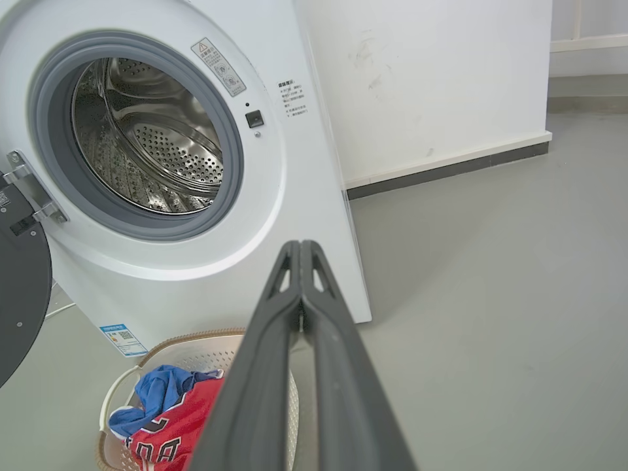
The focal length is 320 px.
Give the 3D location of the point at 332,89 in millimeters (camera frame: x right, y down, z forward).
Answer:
(54, -438, 974)

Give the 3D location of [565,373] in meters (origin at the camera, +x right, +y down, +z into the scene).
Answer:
(0.409, 0.226, 0.537)

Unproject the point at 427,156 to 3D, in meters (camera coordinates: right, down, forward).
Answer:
(0.372, -0.263, 1.091)

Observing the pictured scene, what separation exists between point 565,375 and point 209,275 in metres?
0.633

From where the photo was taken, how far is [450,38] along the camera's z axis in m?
0.898

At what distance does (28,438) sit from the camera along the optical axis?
2.256ft

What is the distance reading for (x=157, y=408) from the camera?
48.5 centimetres

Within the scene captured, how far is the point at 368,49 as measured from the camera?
0.918 meters

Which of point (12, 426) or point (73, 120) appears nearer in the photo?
point (73, 120)

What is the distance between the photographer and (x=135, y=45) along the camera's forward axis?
1.344 feet

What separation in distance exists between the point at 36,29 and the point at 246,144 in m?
0.318

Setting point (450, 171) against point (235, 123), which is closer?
point (235, 123)

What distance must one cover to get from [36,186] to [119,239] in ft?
0.524

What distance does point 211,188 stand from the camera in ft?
3.009

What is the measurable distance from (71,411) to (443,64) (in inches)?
52.35

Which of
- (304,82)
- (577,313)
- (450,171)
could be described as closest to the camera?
(304,82)

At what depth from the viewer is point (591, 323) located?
59.2 centimetres

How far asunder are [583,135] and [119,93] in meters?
1.445

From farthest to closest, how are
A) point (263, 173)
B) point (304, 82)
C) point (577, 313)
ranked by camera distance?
point (577, 313)
point (263, 173)
point (304, 82)

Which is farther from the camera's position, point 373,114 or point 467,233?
point 373,114

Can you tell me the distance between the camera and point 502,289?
70.3 cm

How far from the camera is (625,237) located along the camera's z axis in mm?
725

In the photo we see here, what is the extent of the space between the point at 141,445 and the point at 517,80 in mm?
1248
